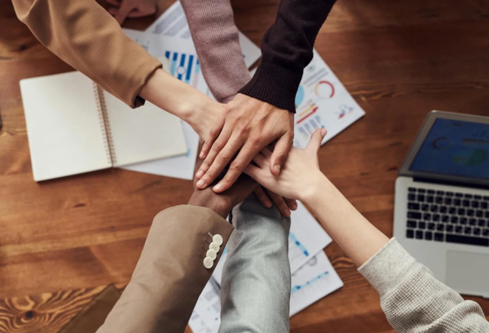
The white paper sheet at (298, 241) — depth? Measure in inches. 48.4
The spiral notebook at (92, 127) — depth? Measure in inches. 48.7
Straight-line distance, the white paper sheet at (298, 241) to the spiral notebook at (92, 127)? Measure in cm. 43.2
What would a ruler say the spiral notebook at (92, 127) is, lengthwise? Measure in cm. 29.5
